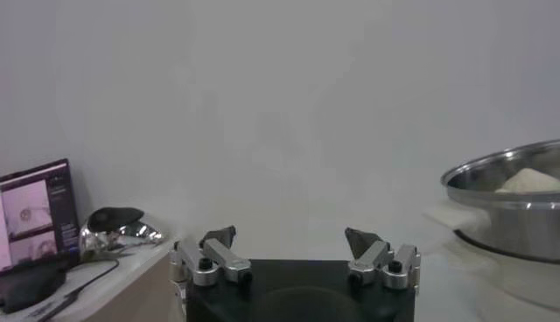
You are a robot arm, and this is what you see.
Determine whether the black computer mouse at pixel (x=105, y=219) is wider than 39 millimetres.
yep
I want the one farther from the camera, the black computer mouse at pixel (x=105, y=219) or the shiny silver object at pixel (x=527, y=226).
the black computer mouse
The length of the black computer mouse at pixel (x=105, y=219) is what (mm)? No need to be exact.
113 millimetres
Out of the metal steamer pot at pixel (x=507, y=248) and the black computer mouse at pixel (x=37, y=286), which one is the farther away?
the black computer mouse
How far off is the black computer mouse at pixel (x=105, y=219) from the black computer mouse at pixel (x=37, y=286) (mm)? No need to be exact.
186 millimetres
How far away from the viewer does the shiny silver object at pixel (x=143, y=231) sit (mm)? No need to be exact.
664 millimetres
